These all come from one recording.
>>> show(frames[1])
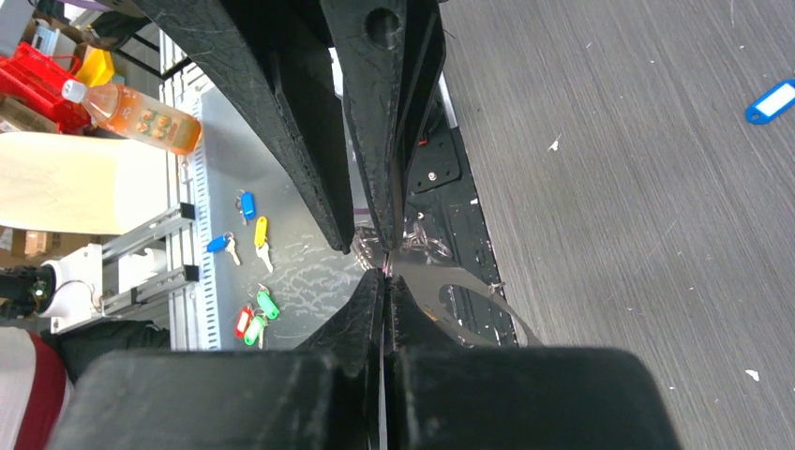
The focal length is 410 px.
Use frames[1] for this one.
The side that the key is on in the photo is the left.
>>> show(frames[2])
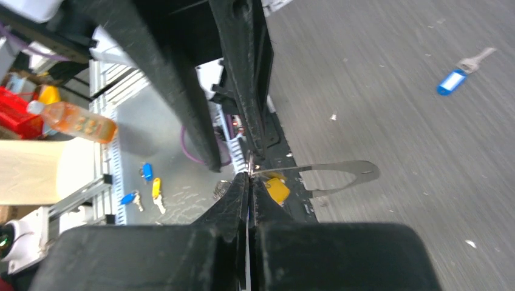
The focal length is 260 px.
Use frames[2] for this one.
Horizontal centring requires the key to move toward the left.
